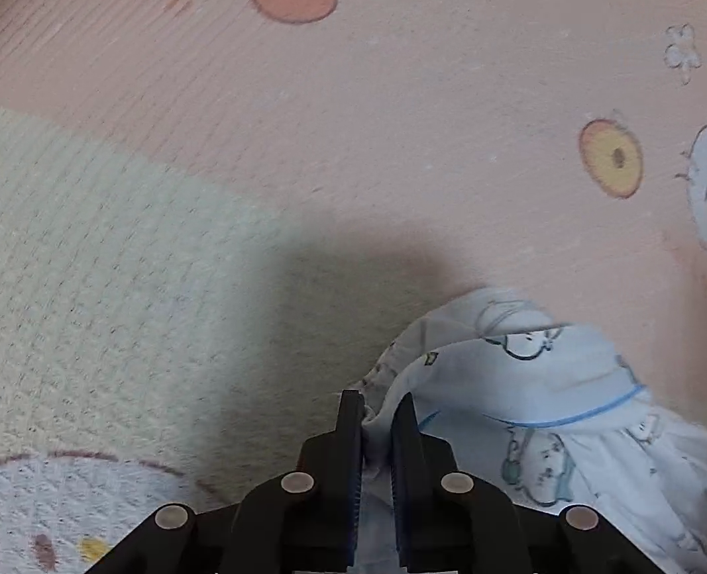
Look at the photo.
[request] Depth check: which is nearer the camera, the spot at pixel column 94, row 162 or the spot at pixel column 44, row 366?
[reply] spot at pixel column 44, row 366
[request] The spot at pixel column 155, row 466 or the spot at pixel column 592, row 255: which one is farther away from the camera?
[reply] spot at pixel column 592, row 255
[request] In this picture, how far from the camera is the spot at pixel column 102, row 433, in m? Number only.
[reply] 0.110
